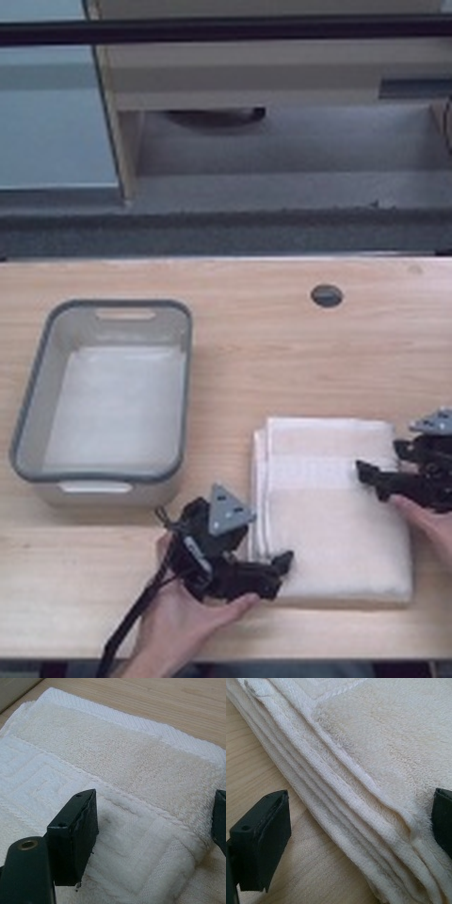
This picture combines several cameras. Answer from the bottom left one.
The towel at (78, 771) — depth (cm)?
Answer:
Around 12.5 cm.
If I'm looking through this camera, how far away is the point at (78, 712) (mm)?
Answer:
149 mm from the camera.
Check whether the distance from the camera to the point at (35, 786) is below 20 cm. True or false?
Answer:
True.
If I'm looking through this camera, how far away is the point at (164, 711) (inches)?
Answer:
The depth is 7.5 in.
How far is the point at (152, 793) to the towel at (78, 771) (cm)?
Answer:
4.7 cm
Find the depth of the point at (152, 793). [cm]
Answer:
Close to 10.2 cm.
